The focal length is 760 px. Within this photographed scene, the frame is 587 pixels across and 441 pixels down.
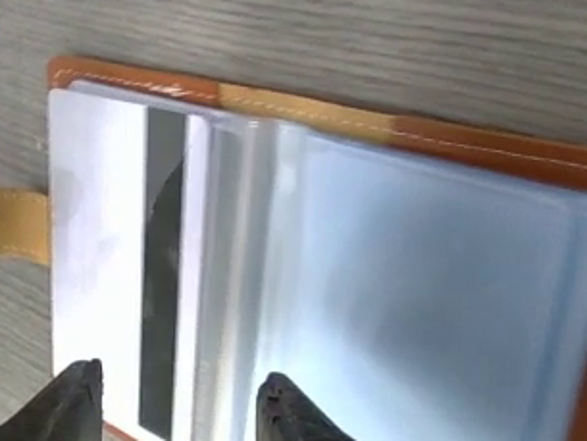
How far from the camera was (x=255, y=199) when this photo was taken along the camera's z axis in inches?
6.36

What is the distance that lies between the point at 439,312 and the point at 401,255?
13 mm

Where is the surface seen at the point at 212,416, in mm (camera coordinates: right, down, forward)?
(-20, 48, 179)

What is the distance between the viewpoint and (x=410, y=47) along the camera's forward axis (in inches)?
5.72

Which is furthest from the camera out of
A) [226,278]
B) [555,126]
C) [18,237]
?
[18,237]

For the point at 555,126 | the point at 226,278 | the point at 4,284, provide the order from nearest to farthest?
the point at 555,126 → the point at 226,278 → the point at 4,284

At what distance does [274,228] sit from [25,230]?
8.5 centimetres

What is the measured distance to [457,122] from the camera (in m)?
0.14

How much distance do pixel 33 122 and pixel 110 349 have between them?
0.07m

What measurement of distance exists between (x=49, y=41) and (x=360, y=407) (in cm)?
12.6

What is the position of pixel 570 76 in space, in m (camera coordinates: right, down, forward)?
(0.044, -0.023, 0.131)

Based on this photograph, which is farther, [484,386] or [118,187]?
[118,187]

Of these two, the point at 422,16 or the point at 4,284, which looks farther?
the point at 4,284

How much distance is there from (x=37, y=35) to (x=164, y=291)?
8.1cm

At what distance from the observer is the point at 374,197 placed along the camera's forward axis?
146 mm

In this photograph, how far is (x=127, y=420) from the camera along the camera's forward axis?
0.655ft

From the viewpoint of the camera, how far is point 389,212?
145mm

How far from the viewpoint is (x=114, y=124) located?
182 mm

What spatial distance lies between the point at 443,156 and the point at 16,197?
12.4 centimetres

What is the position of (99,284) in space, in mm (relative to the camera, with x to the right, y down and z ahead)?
(-52, 17, 196)

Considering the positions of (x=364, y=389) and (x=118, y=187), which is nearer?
(x=364, y=389)

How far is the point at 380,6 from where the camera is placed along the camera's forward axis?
147 mm

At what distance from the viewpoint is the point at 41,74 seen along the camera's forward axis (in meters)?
0.20
